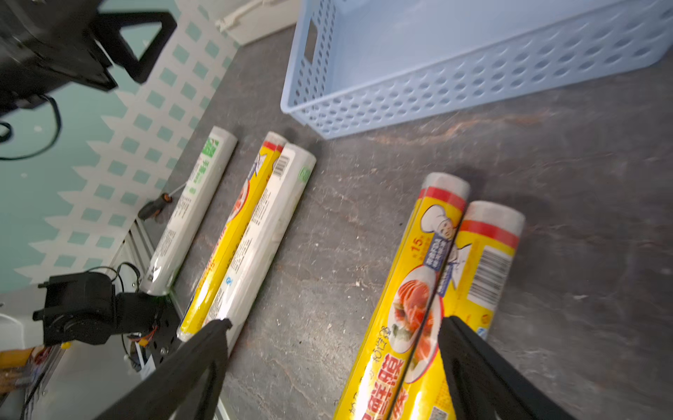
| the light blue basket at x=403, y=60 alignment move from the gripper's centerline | 9.5 cm right / 10.8 cm up |
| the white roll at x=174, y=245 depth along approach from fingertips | 28.1 cm |
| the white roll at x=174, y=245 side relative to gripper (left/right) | Left |
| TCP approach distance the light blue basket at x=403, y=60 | 30.7 cm |
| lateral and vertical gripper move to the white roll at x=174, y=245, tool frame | 28.4 cm left / 16.3 cm down |
